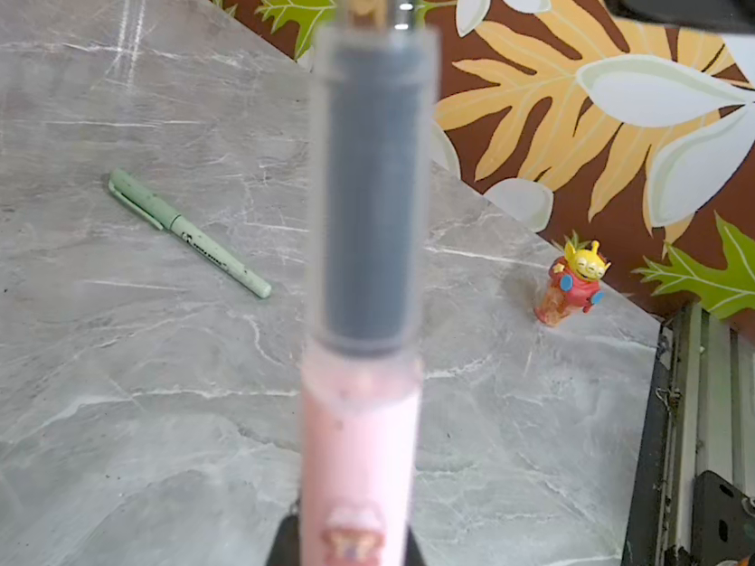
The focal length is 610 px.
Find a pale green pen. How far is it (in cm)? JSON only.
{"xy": [136, 196], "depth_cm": 42.2}
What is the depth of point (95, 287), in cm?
37.0
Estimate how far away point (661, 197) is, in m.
0.581
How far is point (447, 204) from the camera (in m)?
0.573
